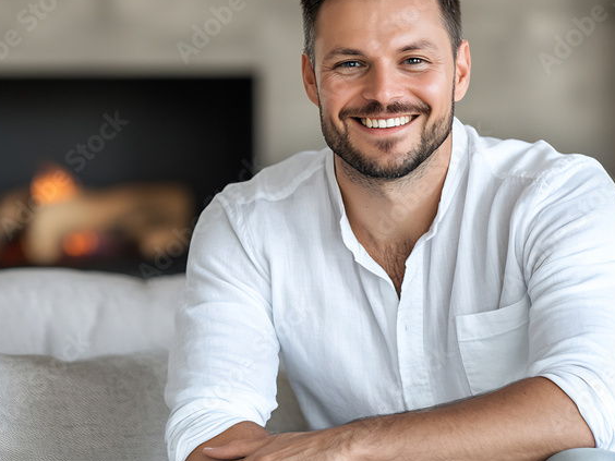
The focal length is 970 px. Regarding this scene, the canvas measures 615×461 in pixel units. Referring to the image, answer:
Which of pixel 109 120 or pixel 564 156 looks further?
pixel 109 120

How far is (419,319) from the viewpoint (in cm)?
137

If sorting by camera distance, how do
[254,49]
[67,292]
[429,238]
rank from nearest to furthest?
1. [429,238]
2. [67,292]
3. [254,49]

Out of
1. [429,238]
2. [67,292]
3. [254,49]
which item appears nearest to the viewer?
[429,238]

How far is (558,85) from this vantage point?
4076 millimetres

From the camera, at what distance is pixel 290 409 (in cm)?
158

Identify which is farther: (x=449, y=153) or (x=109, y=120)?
(x=109, y=120)

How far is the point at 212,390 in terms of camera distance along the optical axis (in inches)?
51.0

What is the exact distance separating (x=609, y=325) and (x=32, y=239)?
3.25m

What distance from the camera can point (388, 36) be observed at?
137 centimetres

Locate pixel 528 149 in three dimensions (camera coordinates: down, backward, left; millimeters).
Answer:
(-121, -1449, -331)

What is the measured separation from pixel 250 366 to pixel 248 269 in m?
0.16

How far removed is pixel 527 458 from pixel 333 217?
473 mm

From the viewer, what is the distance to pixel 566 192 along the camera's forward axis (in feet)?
4.38

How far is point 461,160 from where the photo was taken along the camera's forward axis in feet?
4.75

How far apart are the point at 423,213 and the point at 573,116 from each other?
2857 mm

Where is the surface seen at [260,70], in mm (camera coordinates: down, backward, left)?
(-672, -4042, 199)

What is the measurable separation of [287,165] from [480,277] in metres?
0.37

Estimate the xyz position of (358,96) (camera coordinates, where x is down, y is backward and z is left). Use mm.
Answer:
(-193, -1388, -73)

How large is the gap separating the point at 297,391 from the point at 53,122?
9.54ft

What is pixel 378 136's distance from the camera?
1.37 meters

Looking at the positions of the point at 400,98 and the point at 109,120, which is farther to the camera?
the point at 109,120

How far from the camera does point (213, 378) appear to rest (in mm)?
1308
